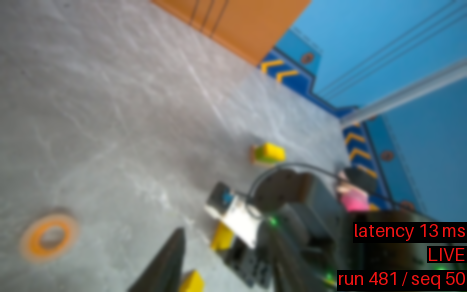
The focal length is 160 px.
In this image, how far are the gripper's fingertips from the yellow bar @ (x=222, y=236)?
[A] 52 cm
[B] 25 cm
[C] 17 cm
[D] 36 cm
B
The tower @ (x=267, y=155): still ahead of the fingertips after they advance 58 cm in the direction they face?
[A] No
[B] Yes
A
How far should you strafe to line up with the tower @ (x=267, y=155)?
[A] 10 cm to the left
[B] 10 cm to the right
B
